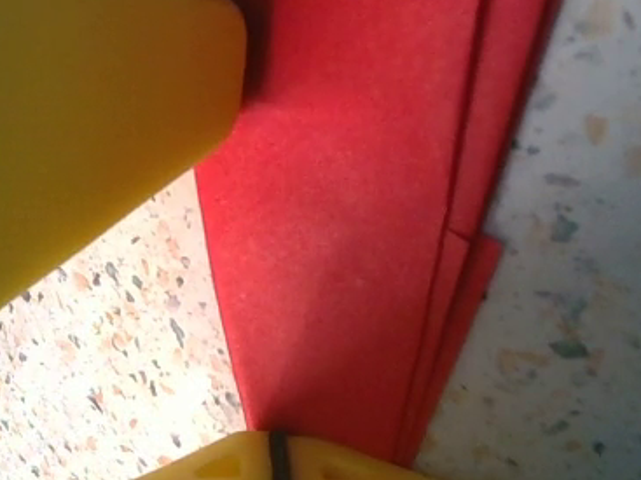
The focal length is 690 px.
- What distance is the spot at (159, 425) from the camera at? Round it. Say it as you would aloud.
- Four inches
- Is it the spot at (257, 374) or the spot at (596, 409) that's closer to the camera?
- The spot at (596, 409)
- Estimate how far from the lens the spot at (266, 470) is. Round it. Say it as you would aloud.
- Three inches
